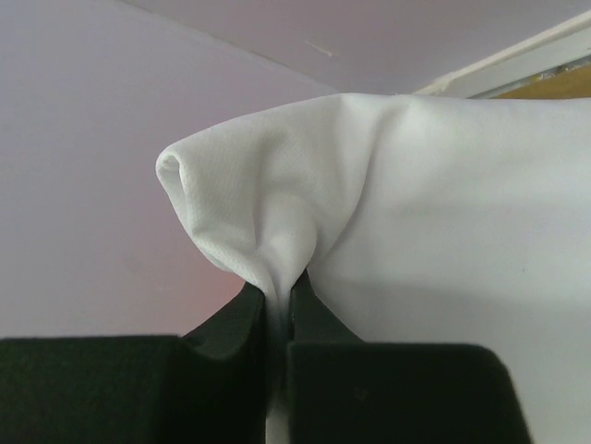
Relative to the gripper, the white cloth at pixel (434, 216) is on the right.
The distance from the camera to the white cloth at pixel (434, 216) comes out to 15.3 cm.
